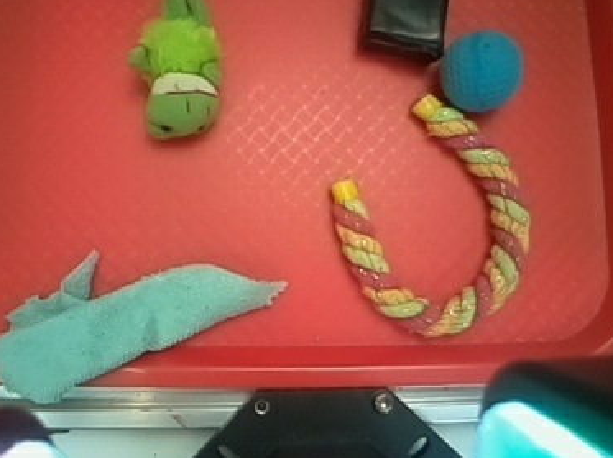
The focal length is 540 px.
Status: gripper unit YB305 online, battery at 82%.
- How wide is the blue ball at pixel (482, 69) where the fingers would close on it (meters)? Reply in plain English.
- 0.041 metres wide.
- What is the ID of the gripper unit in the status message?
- YB305
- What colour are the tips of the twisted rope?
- Yellow
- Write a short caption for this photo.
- A few small items lie spread out on a tray, seen from above.
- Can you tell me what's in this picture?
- It shows a tray holding a fuzzy toy, a dark block-like item, a ball, a twisted multicoloured rope and a piece of cloth, with part of a gripper at the bottom edge.
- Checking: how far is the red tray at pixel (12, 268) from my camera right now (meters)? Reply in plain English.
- The depth is 0.285 metres.
